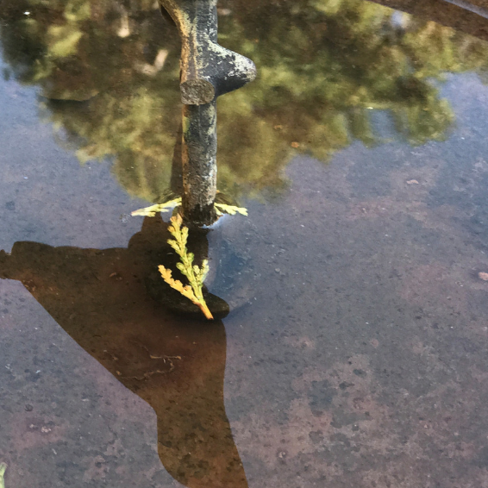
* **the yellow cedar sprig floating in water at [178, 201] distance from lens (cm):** 40
